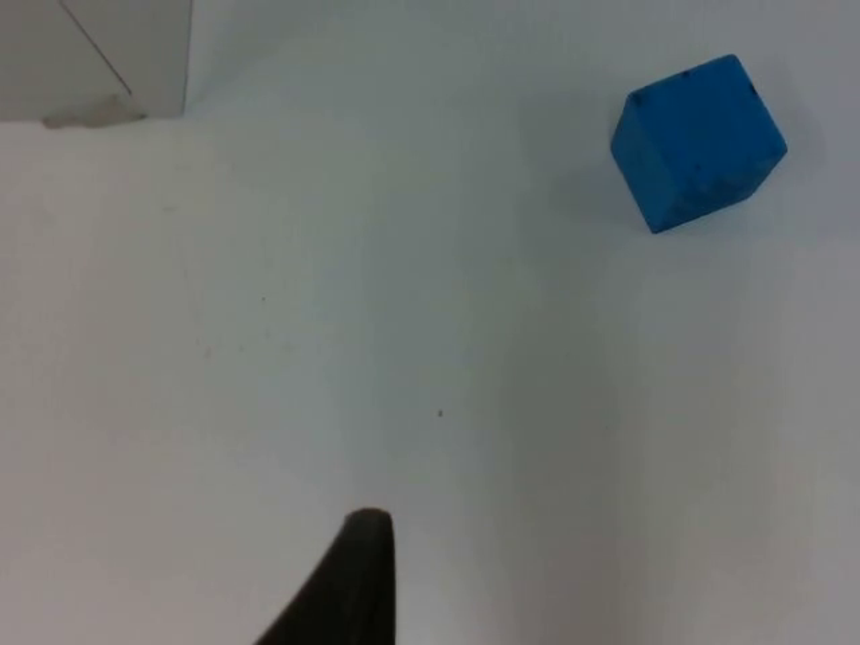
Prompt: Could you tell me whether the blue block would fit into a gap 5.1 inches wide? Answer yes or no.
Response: Yes

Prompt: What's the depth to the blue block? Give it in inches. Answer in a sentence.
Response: The blue block sits about 13.4 inches away.

